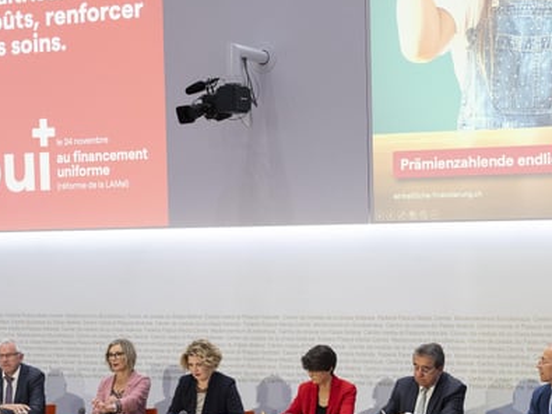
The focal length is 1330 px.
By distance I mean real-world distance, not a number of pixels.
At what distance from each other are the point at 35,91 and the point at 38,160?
1.72 feet

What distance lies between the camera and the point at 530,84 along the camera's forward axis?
8.63 meters

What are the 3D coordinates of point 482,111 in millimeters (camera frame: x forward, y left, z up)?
(8782, -1359, 628)

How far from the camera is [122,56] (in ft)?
33.2

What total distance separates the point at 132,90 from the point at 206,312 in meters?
1.74

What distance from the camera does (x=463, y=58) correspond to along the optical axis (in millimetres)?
8855

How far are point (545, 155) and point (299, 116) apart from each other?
184 cm

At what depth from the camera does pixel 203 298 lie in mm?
9961

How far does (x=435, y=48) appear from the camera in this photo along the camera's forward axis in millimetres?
8948

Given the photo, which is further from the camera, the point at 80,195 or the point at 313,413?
the point at 80,195

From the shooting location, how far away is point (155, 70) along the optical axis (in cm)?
997

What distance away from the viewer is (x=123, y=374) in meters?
8.96

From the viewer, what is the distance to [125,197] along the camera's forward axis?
10.1 meters

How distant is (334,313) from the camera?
948 centimetres

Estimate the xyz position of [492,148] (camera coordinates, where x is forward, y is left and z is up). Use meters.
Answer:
(8.74, -1.42, 0.38)

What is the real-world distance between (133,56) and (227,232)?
58.2 inches

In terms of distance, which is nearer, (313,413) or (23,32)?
(313,413)

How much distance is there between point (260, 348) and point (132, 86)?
217 centimetres

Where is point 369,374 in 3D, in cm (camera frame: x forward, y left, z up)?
(933, -66, -117)

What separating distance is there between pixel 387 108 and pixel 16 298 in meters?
3.55

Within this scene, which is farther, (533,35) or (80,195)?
(80,195)
